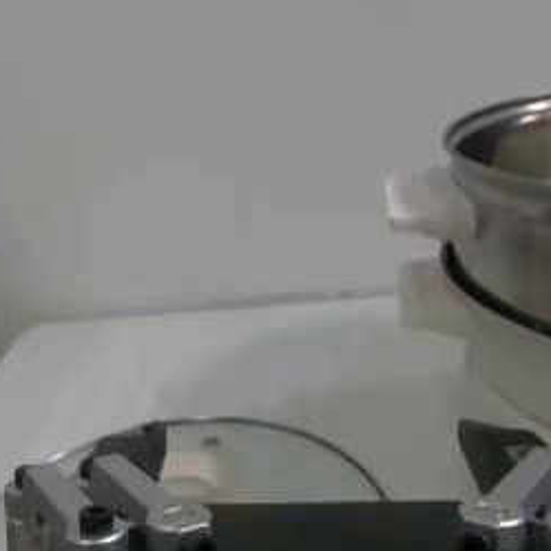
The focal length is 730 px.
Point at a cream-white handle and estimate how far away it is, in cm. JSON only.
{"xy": [430, 206], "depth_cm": 39.0}
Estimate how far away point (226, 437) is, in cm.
54.8
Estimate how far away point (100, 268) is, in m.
0.78
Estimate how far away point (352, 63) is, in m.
0.69
